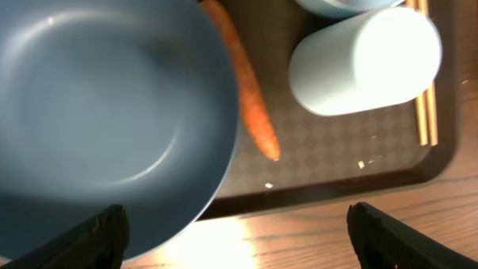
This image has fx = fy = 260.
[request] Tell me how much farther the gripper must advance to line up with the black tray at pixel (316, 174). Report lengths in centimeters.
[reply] approximately 12.0 centimeters
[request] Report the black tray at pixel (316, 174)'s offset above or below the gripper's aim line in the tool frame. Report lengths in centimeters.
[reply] down: 7.0 centimeters
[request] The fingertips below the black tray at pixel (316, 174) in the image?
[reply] yes
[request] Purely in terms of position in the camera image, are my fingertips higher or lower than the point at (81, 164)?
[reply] lower
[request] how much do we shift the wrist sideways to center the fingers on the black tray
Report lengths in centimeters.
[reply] right: 7.3 centimeters
